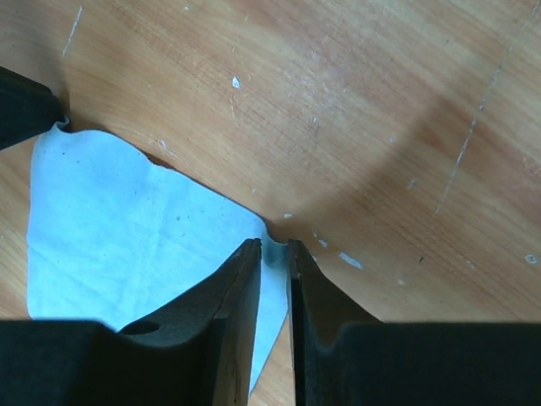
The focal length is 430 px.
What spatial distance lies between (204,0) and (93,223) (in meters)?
0.113

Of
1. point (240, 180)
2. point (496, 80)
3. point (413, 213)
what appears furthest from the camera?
point (240, 180)

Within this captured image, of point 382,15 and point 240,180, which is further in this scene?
point 240,180

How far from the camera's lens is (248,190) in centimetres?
15.2

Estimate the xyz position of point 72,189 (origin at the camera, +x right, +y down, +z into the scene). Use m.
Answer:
(-0.088, -0.006, 0.192)

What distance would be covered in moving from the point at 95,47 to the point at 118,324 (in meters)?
0.130

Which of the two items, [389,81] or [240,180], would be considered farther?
[240,180]

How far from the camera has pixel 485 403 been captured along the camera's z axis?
0.029m

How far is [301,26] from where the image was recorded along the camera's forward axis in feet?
0.400

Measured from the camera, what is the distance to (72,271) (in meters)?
0.215

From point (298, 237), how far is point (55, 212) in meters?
0.124

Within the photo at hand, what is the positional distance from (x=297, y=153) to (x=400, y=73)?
0.041 m

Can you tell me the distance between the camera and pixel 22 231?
0.726 feet

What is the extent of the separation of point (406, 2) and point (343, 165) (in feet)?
0.161

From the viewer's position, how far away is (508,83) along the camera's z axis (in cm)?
10.4

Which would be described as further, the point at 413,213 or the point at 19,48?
the point at 19,48

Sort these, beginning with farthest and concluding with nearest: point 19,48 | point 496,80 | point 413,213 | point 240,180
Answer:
point 19,48
point 240,180
point 413,213
point 496,80

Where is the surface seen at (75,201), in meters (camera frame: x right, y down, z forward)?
(-0.087, -0.001, 0.195)

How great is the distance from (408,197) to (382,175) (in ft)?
0.033

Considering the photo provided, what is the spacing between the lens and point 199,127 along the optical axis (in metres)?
0.151

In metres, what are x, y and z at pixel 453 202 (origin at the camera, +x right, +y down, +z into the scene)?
(0.054, 0.000, 0.122)

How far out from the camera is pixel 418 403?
0.097ft

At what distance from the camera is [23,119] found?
16.0 centimetres
